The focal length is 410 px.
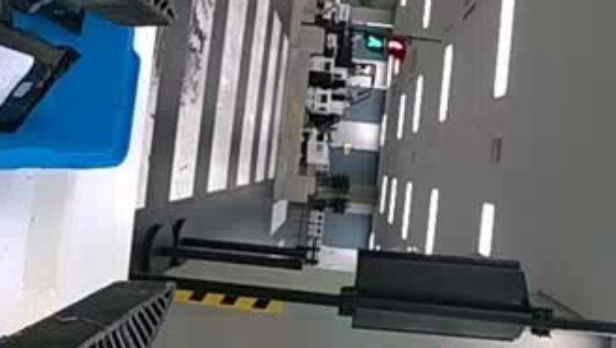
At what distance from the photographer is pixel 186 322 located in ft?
7.962

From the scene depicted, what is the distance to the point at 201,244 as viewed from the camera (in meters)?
2.565

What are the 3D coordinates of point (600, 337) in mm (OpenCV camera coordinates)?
(1669, 939, 2253)

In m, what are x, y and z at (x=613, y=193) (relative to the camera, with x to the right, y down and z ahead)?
(1.826, 0.120, 2.315)

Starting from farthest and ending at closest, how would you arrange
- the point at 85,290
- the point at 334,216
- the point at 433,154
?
the point at 334,216 → the point at 433,154 → the point at 85,290

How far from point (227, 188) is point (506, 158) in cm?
275.4

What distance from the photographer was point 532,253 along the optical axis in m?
3.240

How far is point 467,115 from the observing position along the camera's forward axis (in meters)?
5.258

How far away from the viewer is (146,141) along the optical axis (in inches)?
86.88

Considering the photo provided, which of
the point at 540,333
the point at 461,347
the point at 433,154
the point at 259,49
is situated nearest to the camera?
the point at 540,333

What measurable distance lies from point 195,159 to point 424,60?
21.999ft

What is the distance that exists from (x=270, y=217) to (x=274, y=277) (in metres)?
3.894

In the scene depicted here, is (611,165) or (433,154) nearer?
(611,165)

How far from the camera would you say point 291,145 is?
7.009 metres

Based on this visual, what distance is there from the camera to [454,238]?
5.323 m

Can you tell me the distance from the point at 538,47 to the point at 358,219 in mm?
10297

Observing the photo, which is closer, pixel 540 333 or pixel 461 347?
pixel 540 333

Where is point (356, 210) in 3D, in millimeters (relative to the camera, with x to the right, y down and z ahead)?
(1621, 1193, 13373)

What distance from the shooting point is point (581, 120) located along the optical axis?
269.9 centimetres

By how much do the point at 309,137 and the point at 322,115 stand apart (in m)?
1.048

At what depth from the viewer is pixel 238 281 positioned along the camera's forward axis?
2590 mm

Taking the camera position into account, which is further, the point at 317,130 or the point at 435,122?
the point at 317,130

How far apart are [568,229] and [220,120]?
2.760m
